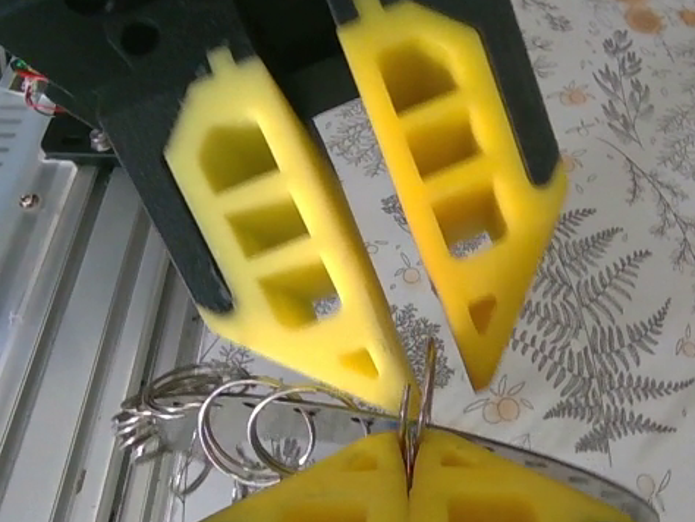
est. distance pixel 81,229 to pixel 313,276 (inches)	10
pixel 315,424 depth (from camera) (inches)	10
farther object (pixel 313,276 | pixel 568,387)	pixel 568,387
